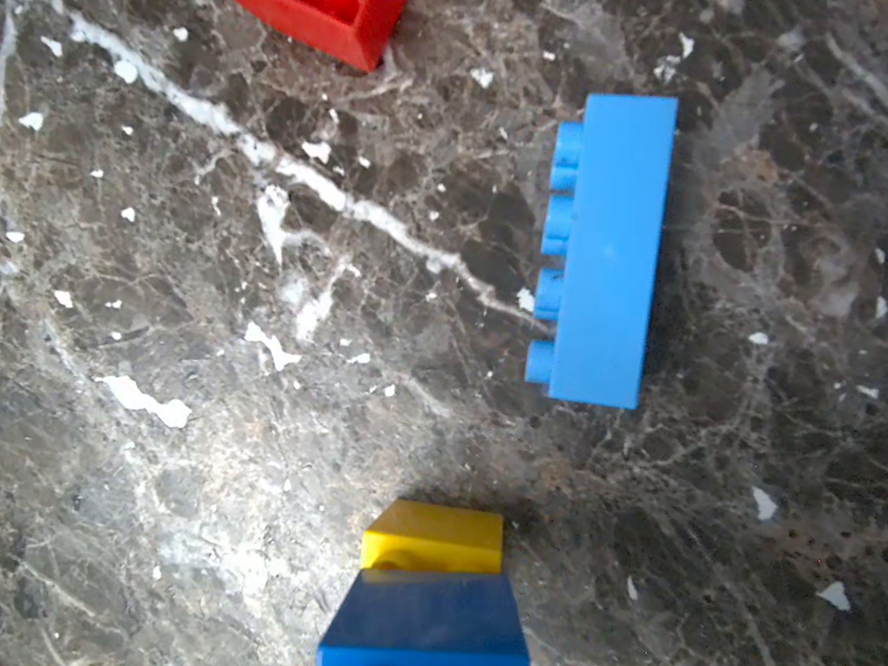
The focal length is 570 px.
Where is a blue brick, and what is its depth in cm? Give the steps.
Pixel: (613, 153)
Opposite edges: (542, 239), (658, 255)
Size in the image = √((658 − 542)² + (255 − 239)²) = 117 px
Real size ≈ 2.7 cm
Distance from the camera = focal length × real size / size in the image = 570 × 2.7 / 117 = 13.2 cm
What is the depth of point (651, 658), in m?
0.156
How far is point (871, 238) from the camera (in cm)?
14.5
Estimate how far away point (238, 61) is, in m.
0.172
